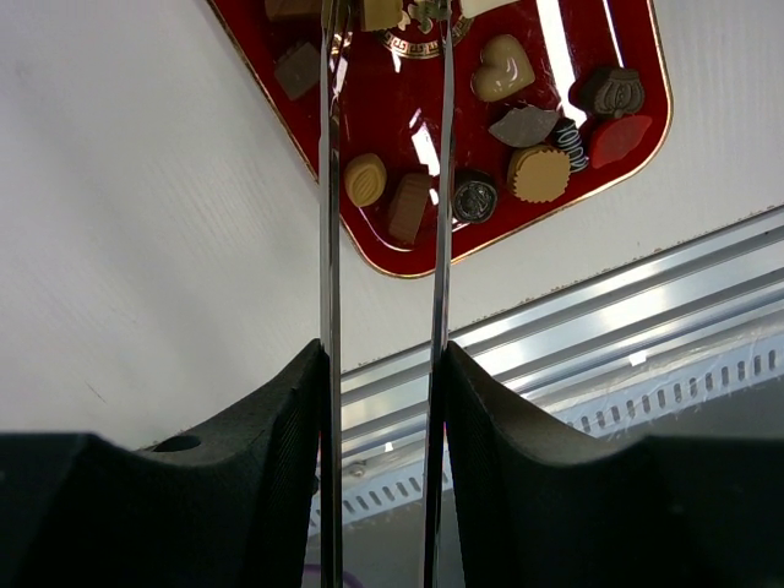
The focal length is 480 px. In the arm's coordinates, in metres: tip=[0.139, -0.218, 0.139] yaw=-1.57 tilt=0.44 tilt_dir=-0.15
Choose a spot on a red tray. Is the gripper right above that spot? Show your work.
Red tray: at (570, 37)
Spot straight below the gripper: (369, 238)
Offset right in the image ≈ 0.096 m
Offset up in the image ≈ 0.095 m
Image right, in the arm's axes = (cos(yaw), sin(yaw)) = (cos(-1.57), sin(-1.57)) = (0.001, -1.000)
Image up, in the arm's axes = (-sin(yaw), cos(yaw)) = (1.000, 0.001)
Move = offset right × image right + offset up × image up = 0.096 × (0.001, -1.000) + 0.095 × (1.000, 0.001) = (0.095, -0.096) m
Goal = tip + move = (0.139, -0.218) + (0.095, -0.096) = (0.234, -0.314) m
Distance to move = √(0.095² + (-0.096)²) = 0.135 m
Lined up (within 0.02 m)? 0.135 ≥ 0.02, so no
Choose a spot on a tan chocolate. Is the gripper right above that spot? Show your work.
Tan chocolate: at (407, 211)
Spot straight below the gripper: (369, 238)
Offset right in the image ≈ 0.019 m
Offset up in the image ≈ 0.016 m
Image right, in the arm's axes = (cos(yaw), sin(yaw)) = (cos(-1.57), sin(-1.57)) = (0.001, -1.000)
Image up, in the arm's axes = (-sin(yaw), cos(yaw)) = (1.000, 0.001)
Move = offset right × image right + offset up × image up = 0.019 × (0.001, -1.000) + 0.016 × (1.000, 0.001) = (0.016, -0.019) m
Goal = tip + move = (0.139, -0.218) + (0.016, -0.019) = (0.155, -0.237) m
Distance to move = √(0.016² + (-0.019)²) = 0.025 m
Lined up (within 0.02 m)? 0.025 ≥ 0.02, so no
